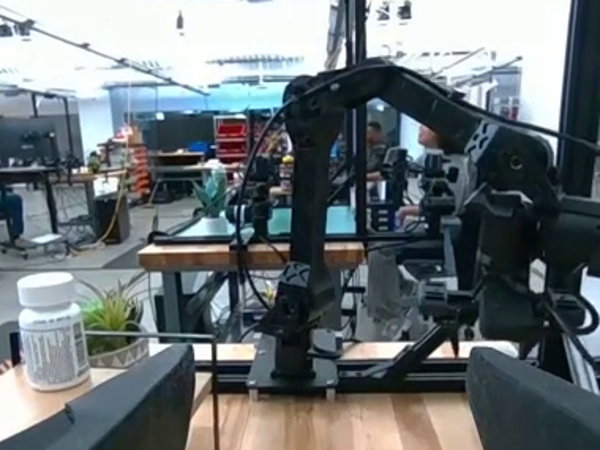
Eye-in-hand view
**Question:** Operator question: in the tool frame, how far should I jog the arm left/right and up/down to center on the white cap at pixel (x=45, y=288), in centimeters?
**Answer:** 21.6 to the left, 9.0 down

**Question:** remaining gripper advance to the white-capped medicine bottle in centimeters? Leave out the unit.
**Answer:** 28.1

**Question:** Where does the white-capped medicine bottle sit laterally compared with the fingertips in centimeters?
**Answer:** 21.0 to the left

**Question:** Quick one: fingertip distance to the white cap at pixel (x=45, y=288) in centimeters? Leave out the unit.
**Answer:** 37.3

